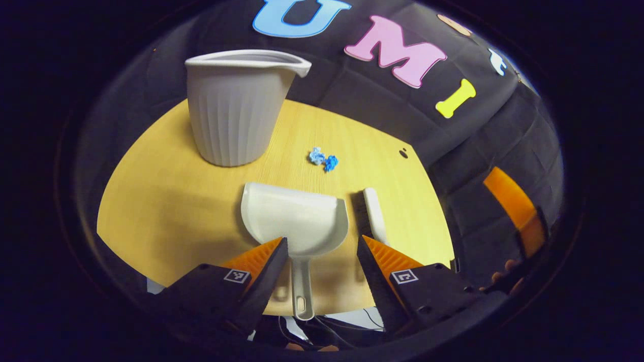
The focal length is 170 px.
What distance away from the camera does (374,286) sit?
0.282 feet

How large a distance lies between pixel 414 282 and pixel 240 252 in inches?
7.77

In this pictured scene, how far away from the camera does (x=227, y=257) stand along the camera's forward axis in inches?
6.33

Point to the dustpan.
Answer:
(296, 222)

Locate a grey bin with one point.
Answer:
(234, 114)

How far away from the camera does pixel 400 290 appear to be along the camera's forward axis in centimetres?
5.6

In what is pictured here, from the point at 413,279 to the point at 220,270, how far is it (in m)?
0.109

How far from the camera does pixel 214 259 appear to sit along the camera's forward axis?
152 millimetres

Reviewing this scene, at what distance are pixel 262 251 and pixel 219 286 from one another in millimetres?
56

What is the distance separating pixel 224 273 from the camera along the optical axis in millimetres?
66

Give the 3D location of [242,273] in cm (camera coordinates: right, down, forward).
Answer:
(-4.5, 5.9, 7.0)

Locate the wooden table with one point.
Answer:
(163,201)

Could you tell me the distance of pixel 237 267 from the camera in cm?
8.2

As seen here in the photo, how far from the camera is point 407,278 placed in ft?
0.211

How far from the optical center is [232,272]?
69mm

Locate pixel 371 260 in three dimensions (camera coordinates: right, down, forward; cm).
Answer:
(3.6, 6.6, 10.2)
